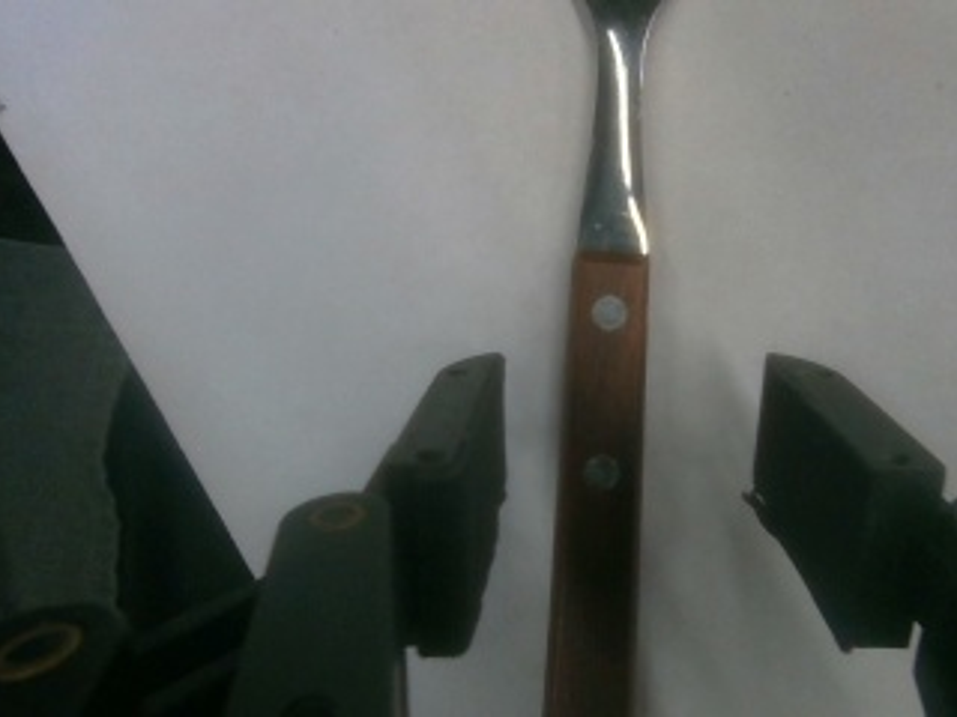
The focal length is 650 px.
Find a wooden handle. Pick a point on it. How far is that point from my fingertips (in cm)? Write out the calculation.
Where the fingertips would meet: at (624, 396), depth ≈ 11.2 cm
Wooden handle: at (602, 428), depth ≈ 11.5 cm
Ahead = object depth − fingertip depth = 11.5 − 11.2 = 0.3 cm
Right of the fingertips ≈ -0.4 cm
Down from the fingertips ≈ 0.6 cm
Straight-line distance = √(ahead² + right² + down²) = √(0.3² + (-0.4)² + 0.6²) = 0.8 cm
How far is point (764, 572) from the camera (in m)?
0.122
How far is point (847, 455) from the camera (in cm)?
7.2
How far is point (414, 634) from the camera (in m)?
0.071
